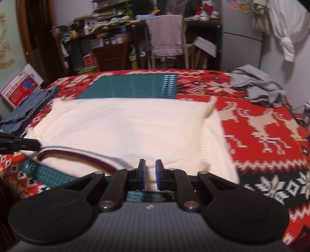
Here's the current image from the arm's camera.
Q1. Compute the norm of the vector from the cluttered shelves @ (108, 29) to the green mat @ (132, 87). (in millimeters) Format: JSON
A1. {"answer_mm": 1583}

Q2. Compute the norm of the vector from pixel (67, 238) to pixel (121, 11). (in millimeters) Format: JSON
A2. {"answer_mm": 2206}

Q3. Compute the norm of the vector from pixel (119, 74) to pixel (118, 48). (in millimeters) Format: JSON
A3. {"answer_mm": 1345}

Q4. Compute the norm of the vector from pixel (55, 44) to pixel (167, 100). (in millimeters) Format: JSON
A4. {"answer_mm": 2283}

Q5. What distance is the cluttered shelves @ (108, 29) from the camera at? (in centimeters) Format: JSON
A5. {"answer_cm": 144.8}

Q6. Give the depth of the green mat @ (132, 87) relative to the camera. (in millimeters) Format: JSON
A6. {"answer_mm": 417}

